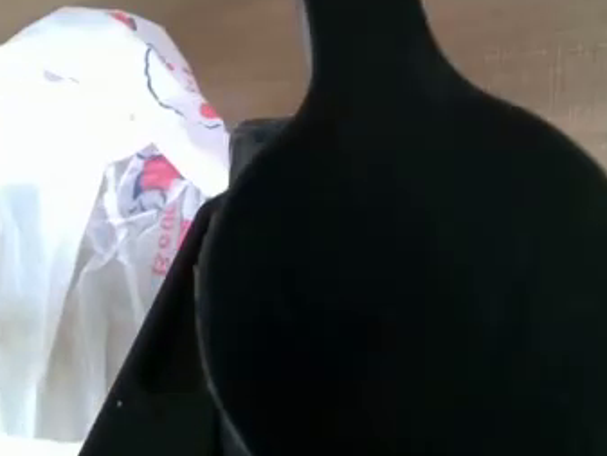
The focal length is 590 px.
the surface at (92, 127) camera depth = 43.2 centimeters
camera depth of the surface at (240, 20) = 44.4 centimeters
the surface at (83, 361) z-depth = 42.0 centimeters
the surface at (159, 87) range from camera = 31.2 centimeters
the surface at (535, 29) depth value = 33.0 centimeters
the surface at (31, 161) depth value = 41.6 centimeters
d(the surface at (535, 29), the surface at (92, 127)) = 30.5 centimeters
